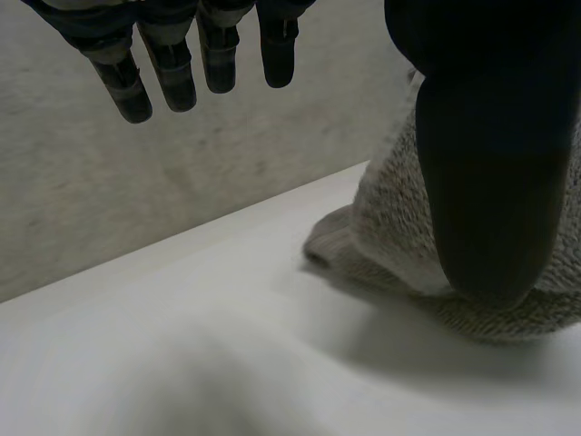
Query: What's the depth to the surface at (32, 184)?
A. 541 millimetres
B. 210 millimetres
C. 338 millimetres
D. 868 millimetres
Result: A.
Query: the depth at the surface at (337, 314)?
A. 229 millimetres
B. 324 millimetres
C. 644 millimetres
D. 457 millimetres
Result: B.
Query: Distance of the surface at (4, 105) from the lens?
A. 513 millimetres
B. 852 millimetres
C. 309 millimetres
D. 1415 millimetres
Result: A.
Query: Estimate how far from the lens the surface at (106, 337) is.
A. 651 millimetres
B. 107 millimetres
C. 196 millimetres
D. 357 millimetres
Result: D.
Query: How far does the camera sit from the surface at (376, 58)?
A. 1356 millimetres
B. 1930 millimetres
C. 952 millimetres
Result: C.
